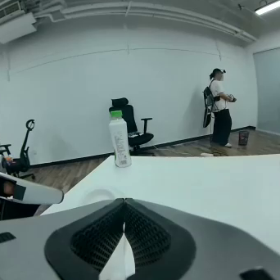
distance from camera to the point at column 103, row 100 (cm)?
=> 223
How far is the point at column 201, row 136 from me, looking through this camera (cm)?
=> 299
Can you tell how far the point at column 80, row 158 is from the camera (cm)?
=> 240
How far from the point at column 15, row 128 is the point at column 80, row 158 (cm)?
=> 162
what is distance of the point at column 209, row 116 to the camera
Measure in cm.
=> 252
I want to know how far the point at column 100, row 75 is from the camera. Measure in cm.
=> 210
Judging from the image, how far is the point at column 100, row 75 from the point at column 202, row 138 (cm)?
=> 277
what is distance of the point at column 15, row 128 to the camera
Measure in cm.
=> 185
